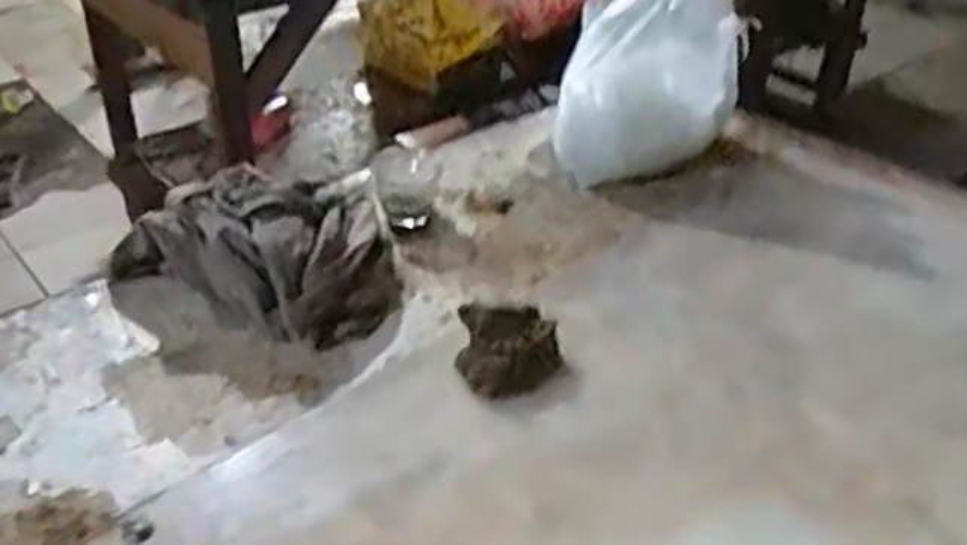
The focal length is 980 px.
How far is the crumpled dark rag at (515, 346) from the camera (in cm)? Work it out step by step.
Edge pixels: (455, 360), (562, 360)
Physical size ≈ 9.6 cm
Apparent size = 562 - 455 = 107 px
Depth = focal length · physical size / apparent size = 980 · 9.6 / 107 = 87.9 cm
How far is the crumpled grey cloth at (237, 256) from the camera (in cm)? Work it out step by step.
Edge pixels: (109, 261), (393, 261)
Physical size ≈ 27.3 cm
Apparent size = 393 - 109 = 284 px
Depth = focal length · physical size / apparent size = 980 · 27.3 / 284 = 94.2 cm
